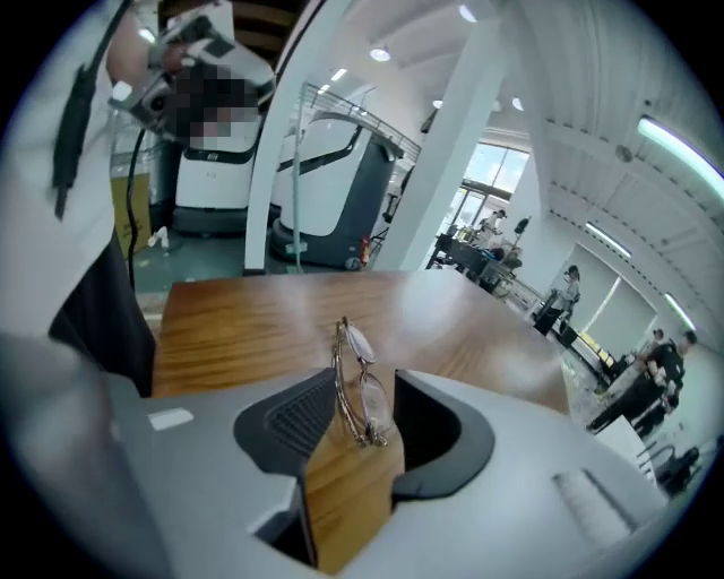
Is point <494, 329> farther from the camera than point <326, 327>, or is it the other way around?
Point <494, 329>.

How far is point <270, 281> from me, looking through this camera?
26.3 cm.

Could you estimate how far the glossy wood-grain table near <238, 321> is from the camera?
18.0 cm.

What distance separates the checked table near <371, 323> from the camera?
I can't find the checked table in this picture.

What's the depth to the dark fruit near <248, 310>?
The camera can't see the dark fruit from here.

